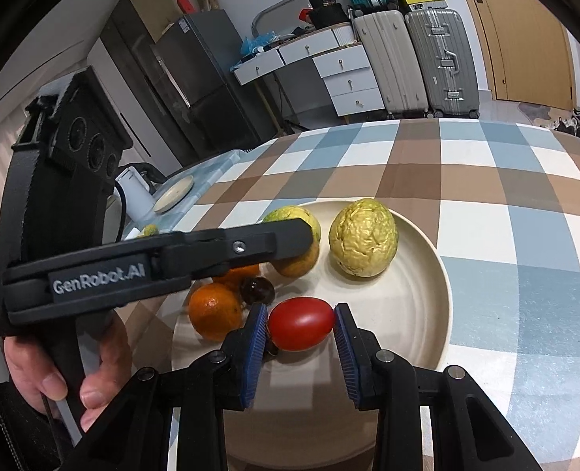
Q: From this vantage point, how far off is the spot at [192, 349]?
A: About 6.7 inches.
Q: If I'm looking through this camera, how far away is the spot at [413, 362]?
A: About 4.1 inches.
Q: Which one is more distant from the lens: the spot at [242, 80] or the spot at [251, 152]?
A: The spot at [242, 80].
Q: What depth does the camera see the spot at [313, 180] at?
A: About 12.1 inches.
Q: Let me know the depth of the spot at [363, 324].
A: About 5.6 inches.
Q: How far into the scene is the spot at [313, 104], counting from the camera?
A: About 75.5 inches.
